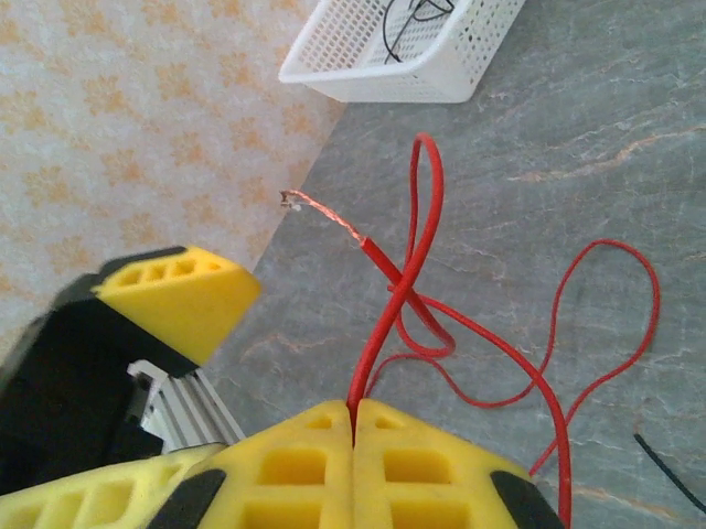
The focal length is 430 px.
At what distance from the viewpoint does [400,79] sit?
18.61 inches

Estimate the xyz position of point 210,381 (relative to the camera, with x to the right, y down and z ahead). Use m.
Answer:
(-0.214, 0.176, 0.625)

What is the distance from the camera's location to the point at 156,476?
0.107 metres

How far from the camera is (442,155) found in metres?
0.492

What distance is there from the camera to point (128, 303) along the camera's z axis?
176 mm

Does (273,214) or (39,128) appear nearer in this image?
(39,128)

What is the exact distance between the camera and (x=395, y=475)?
0.070 meters

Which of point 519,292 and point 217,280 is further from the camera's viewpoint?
point 519,292

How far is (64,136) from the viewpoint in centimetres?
55.4

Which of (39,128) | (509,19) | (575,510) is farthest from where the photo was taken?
(39,128)

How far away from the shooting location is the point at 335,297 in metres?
0.515

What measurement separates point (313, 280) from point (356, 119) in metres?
0.266

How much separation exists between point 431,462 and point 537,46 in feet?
1.665

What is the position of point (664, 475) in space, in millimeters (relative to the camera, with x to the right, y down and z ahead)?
(180, 126, 250)

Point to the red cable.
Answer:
(423, 209)

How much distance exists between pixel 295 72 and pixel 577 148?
452 millimetres

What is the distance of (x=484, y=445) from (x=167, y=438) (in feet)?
1.662

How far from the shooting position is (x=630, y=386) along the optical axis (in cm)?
27.9
